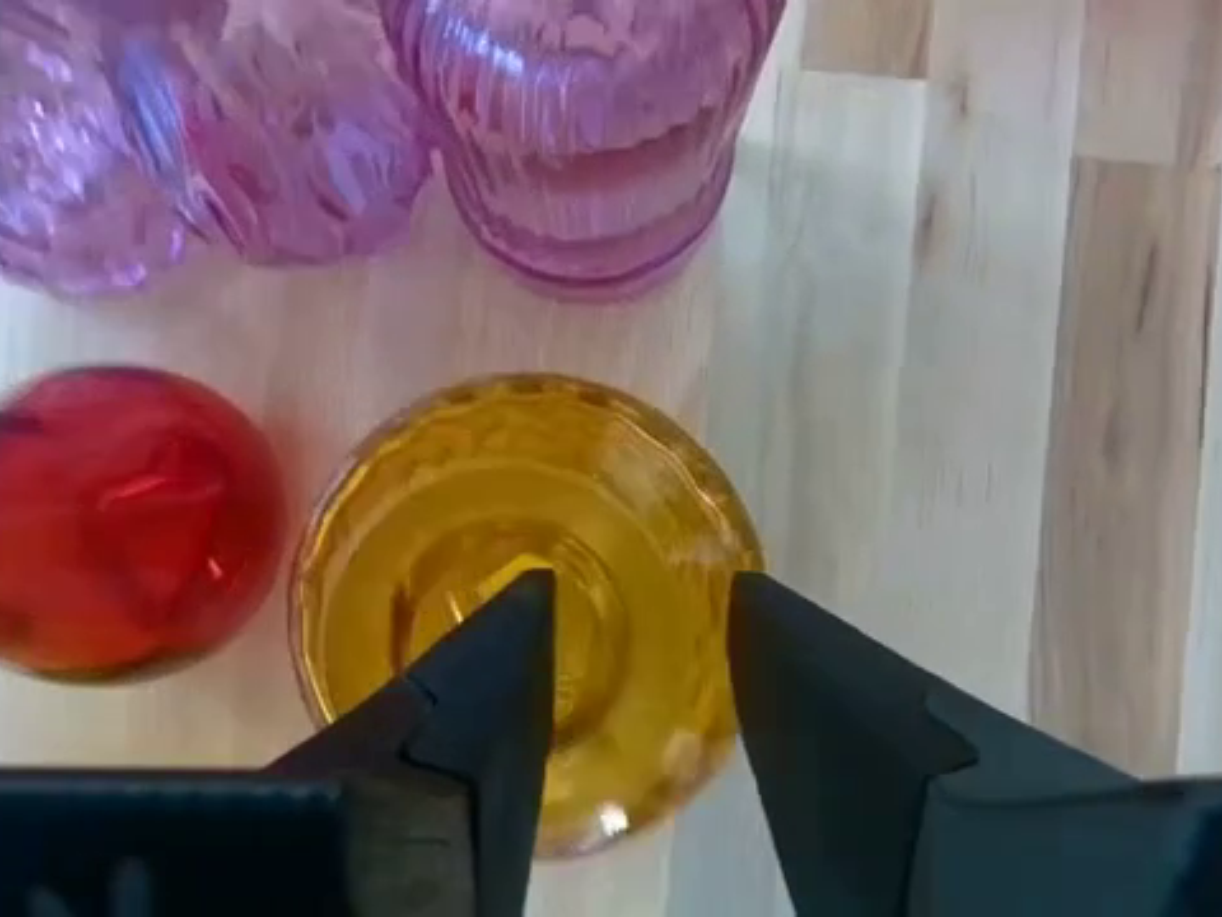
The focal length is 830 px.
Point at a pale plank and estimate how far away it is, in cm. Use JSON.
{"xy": [1141, 250], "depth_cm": 23.9}
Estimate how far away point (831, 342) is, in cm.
24.1
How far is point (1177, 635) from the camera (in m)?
0.234
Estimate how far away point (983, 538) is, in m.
0.237
